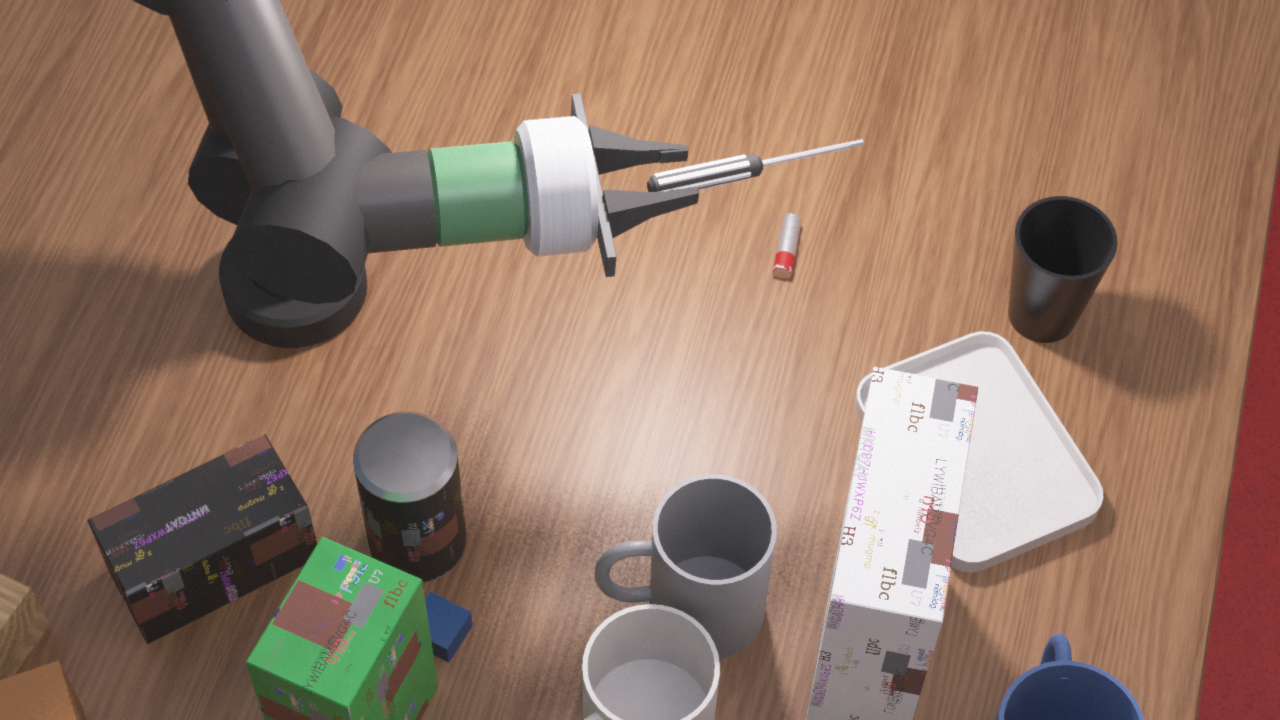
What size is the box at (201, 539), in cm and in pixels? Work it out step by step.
Actual size ≈ 12.9 cm
Endpoints: (115, 583), (298, 490)
Size in pixels = sqrt((298 - 115)^2 + (583 - 490)^2) = 205 px
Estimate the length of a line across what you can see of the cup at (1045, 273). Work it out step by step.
Actual size ≈ 10.7 cm
Endpoints: (1014, 328), (1086, 202)
Size in pixels = sqrt((1086 - 1014)^2 + (328 - 202)^2) = 145 px
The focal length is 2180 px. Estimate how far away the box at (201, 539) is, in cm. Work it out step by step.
Distance = focal length * actual size / size in pixels = 2180 * 12.9 / 205 = 137.2 cm
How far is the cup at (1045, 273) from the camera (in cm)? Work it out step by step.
Distance = focal length * actual size / size in pixels = 2180 * 10.7 / 145 = 160.9 cm
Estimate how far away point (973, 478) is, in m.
1.51
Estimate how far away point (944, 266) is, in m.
1.61
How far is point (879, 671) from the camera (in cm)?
128.2
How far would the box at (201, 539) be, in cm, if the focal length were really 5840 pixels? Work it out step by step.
Distance = focal length * actual size / size in pixels = 5840 * 12.9 / 205 = 367.5 cm
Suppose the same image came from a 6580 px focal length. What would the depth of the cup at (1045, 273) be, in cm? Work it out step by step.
Distance = focal length * actual size / size in pixels = 6580 * 10.7 / 145 = 485.6 cm
